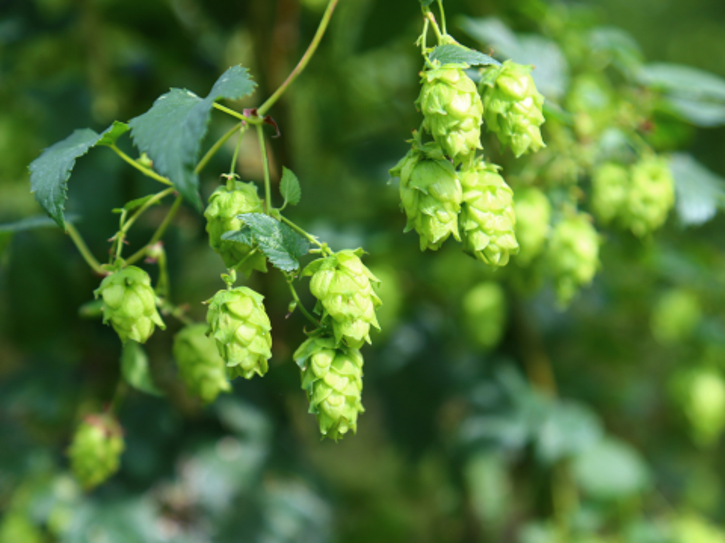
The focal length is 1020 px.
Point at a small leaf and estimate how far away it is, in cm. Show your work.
Pixel: (461, 56)
Edge pixels: (431, 53), (500, 64)
Apparent span = √((500 − 431)² + (64 − 53)²) = 70 px
True span ≈ 2.2 cm
Distance = focal length × true span / apparent span = 1020 × 2.2 / 70 = 32.1 cm
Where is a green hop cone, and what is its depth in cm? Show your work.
Pixel: (429, 195)
Edge pixels: (416, 142), (438, 248)
Apparent span = √((438 − 416)² + (248 − 142)²) = 108 px
True span ≈ 3.4 cm
Distance = focal length × true span / apparent span = 1020 × 3.4 / 108 = 32.1 cm
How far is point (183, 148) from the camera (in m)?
0.294
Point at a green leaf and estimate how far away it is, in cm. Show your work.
Pixel: (185, 128)
Edge pixels: (156, 169), (233, 67)
Apparent span = √((233 − 156)² + (169 − 67)²) = 128 px
True span ≈ 3.8 cm
Distance = focal length × true span / apparent span = 1020 × 3.8 / 128 = 30.3 cm
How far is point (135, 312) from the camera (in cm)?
32.4
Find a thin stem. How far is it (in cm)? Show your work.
Pixel: (139, 166)
Edge pixels: (111, 147), (171, 184)
Apparent span = √((171 − 111)² + (184 − 147)²) = 70 px
True span ≈ 2.4 cm
Distance = focal length × true span / apparent span = 1020 × 2.4 / 70 = 35.0 cm
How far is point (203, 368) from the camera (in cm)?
35.9
